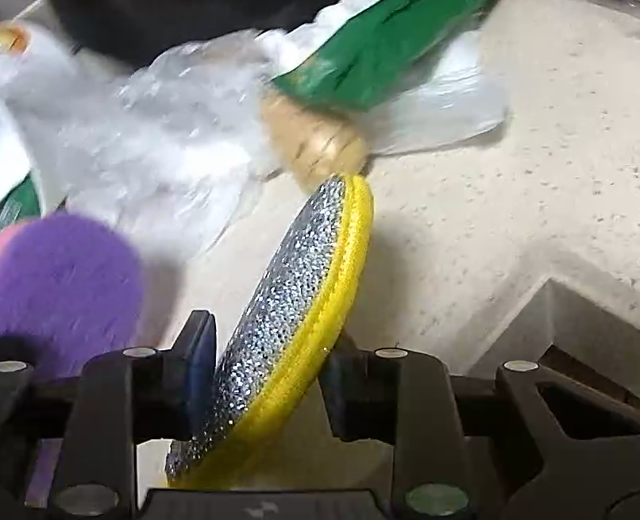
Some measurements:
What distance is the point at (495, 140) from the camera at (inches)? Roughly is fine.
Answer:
10
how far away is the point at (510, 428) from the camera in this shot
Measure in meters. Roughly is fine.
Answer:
0.08
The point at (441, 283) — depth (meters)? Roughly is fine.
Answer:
0.23
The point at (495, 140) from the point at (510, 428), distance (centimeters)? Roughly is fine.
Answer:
20
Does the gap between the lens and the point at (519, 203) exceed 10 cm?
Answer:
yes
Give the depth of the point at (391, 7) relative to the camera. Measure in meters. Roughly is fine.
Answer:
0.26
